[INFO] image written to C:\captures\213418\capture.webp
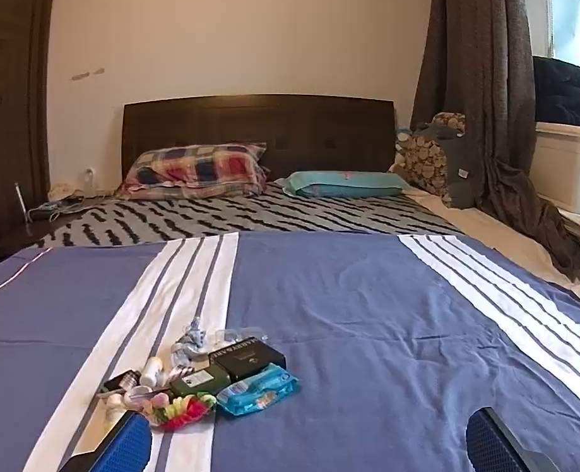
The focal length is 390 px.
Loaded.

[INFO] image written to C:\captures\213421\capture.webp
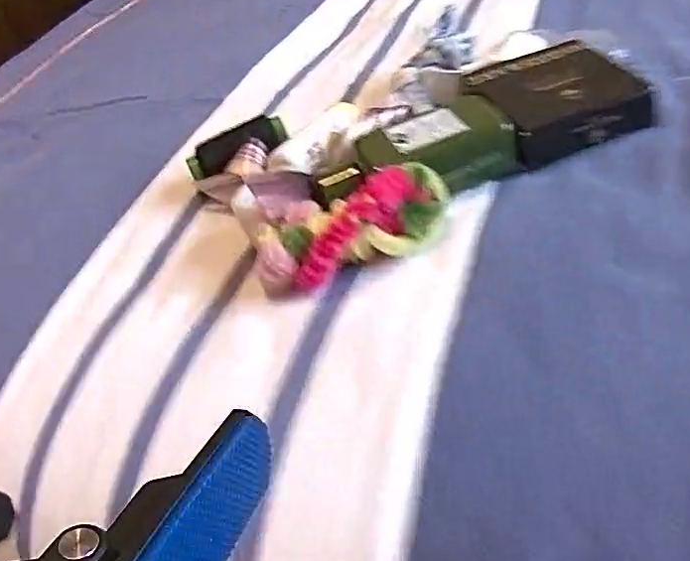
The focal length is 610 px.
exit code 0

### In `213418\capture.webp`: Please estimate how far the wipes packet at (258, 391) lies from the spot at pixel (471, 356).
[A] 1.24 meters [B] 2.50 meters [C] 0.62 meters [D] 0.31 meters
[D]

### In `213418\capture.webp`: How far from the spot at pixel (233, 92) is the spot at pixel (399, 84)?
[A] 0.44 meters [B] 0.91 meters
[B]

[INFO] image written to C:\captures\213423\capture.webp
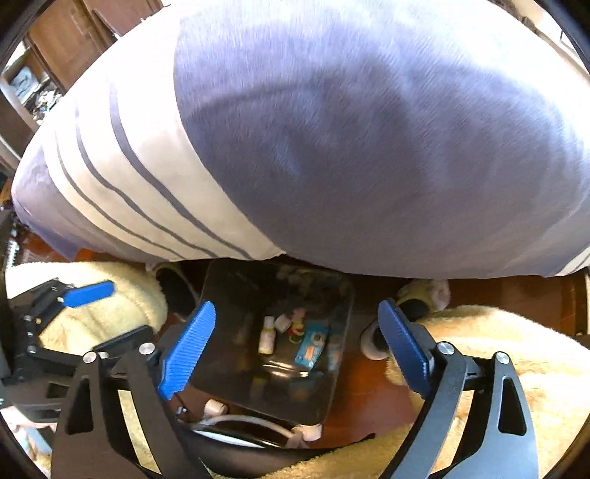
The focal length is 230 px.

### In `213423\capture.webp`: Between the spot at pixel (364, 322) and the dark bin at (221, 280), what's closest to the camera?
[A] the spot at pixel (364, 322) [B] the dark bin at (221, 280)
[B]

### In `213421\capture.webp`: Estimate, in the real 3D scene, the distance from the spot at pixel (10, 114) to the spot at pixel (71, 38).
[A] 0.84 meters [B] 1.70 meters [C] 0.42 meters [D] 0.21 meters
[D]

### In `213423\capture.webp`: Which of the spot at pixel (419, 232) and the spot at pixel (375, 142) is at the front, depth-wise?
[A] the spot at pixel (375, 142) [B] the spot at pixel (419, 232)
[A]

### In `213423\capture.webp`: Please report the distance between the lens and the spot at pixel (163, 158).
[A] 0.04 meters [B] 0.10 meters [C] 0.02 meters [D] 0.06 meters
[B]

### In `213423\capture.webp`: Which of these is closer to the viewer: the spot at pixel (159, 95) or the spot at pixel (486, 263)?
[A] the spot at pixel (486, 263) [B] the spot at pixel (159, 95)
[B]

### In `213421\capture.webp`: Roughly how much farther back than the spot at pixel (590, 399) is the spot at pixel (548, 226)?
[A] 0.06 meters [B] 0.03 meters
[A]

